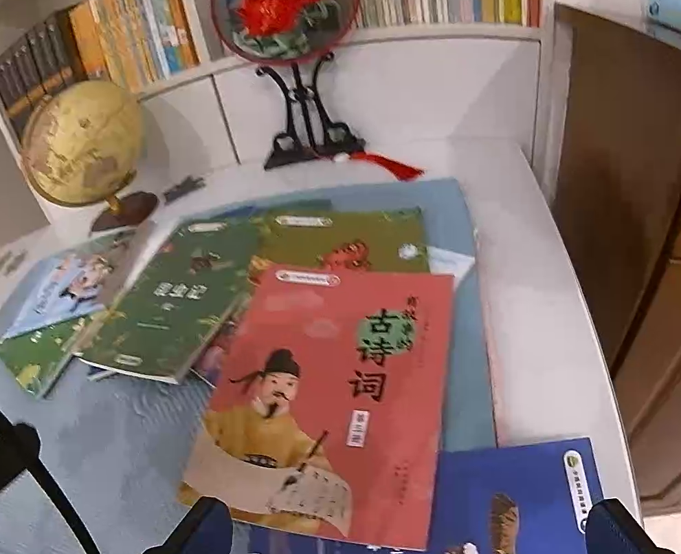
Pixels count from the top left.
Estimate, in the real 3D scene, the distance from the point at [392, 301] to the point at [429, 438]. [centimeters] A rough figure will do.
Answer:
It's about 13 cm.
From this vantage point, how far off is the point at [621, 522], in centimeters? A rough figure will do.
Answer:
The camera is 7 cm from the point at [621, 522].
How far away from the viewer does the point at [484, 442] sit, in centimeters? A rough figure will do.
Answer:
Approximately 26 cm.
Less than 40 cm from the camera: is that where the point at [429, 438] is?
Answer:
Yep
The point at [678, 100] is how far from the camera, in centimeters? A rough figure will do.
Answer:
24 cm, roughly.
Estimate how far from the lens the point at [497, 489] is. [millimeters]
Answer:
224 mm, roughly.
